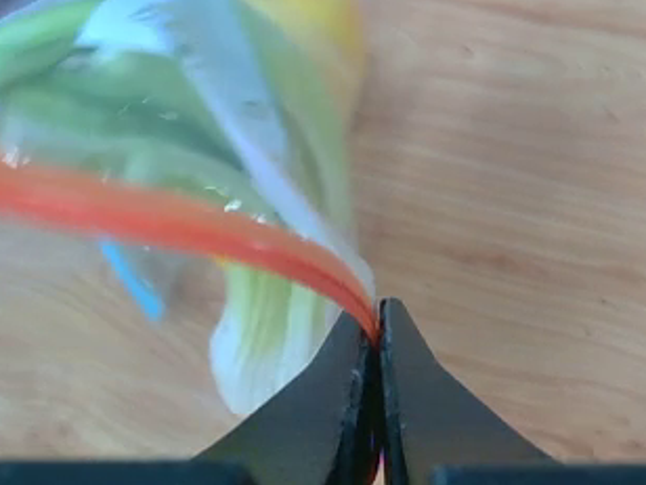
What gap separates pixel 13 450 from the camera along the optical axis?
18.95 inches

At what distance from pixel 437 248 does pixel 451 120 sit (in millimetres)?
74

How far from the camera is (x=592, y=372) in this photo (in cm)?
38.6

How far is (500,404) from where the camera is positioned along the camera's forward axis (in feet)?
1.30

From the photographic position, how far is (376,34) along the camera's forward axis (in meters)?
0.48

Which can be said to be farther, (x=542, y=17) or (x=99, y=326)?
(x=99, y=326)

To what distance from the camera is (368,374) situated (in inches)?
4.27

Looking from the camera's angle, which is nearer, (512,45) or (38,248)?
(512,45)

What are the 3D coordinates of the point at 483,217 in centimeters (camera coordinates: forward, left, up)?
(42.6, -8.5, 1.4)

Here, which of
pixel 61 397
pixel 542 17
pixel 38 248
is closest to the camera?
pixel 542 17

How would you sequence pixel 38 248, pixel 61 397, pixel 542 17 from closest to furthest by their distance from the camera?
pixel 542 17 → pixel 61 397 → pixel 38 248

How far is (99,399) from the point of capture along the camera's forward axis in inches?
18.55

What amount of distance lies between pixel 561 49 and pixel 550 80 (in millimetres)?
20

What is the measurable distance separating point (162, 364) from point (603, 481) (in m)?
0.45

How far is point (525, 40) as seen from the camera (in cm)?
44.5

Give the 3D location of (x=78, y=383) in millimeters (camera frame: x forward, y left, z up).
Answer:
(479, 139, -80)

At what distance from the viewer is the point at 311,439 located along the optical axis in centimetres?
8.5

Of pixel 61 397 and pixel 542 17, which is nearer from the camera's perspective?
pixel 542 17

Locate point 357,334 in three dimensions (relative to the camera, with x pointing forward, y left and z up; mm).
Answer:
(122, -5, -14)

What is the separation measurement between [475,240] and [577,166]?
0.07 meters

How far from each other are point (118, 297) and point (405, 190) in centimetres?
18.0

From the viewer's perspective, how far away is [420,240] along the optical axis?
43.4 centimetres
